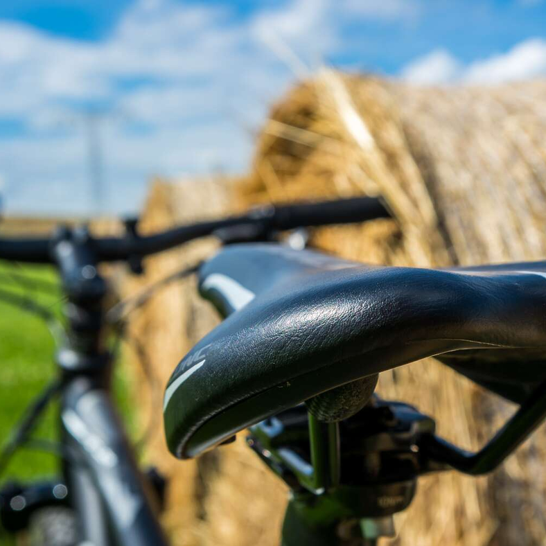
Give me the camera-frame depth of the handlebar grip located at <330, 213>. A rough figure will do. 1171 mm
